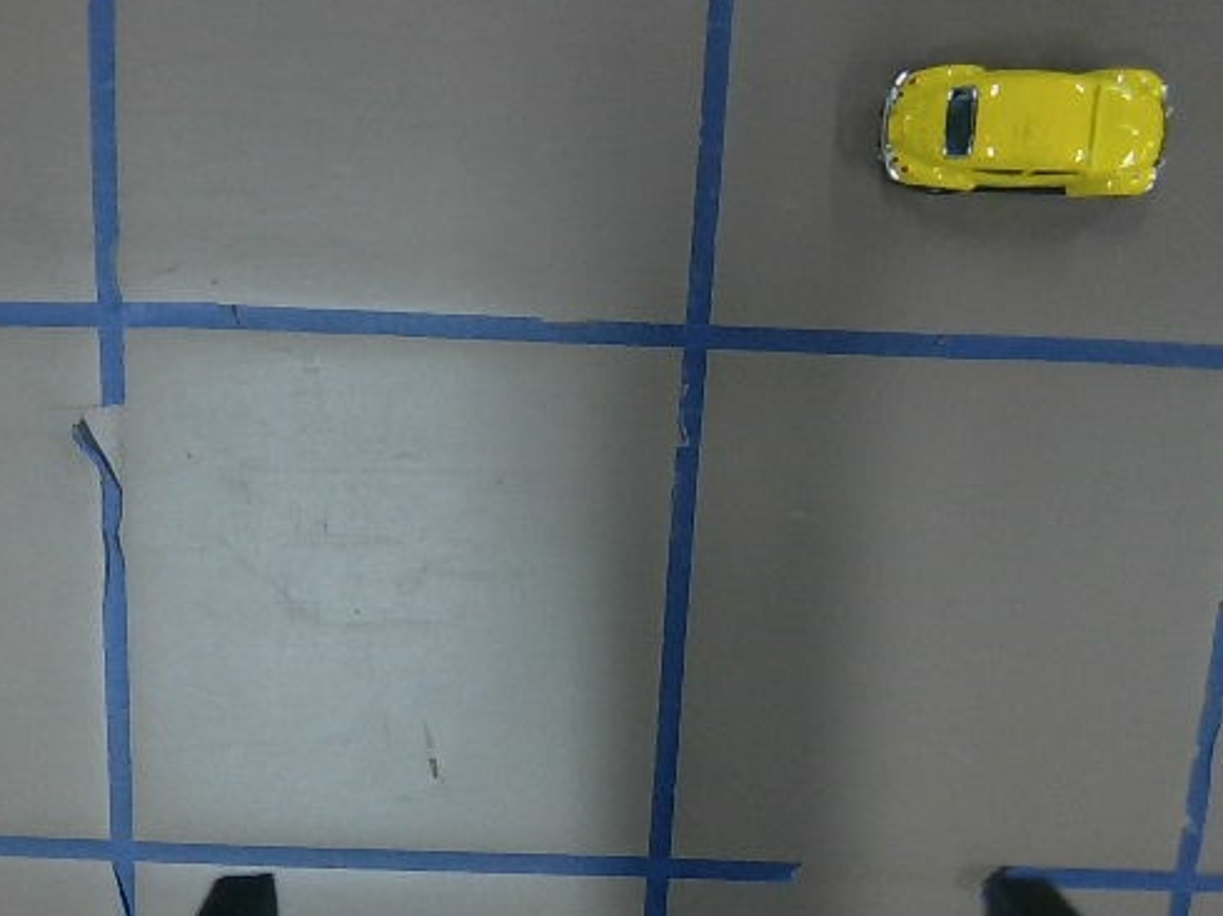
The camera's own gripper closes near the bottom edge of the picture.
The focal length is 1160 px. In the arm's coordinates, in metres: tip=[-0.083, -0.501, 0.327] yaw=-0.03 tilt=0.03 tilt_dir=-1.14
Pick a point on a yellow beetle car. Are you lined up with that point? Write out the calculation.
Yellow beetle car: pixel (967, 128)
Going straight down, the gripper lands at: (556, 511)
Gap right in the image: about 0.155 m
Gap up in the image: about 0.149 m
Image right, in the arm's axes = (cos(yaw), sin(yaw)) = (cos(-0.03), sin(-0.03)) = (1.000, -0.030)
Image up, in the arm's axes = (-sin(yaw), cos(yaw)) = (0.030, 1.000)
Move = gap right * image right + gap up * image up = 0.155 * (1.000, -0.030) + 0.149 * (0.030, 1.000) = (0.159, 0.144) m
Target = tip + move = (-0.083, -0.501) + (0.159, 0.144) = (0.076, -0.357) m
Distance to move = sqrt(0.159^2 + 0.144^2) = 0.215 m
Lined up (within 0.02 m)? 0.215 >= 0.02, so no
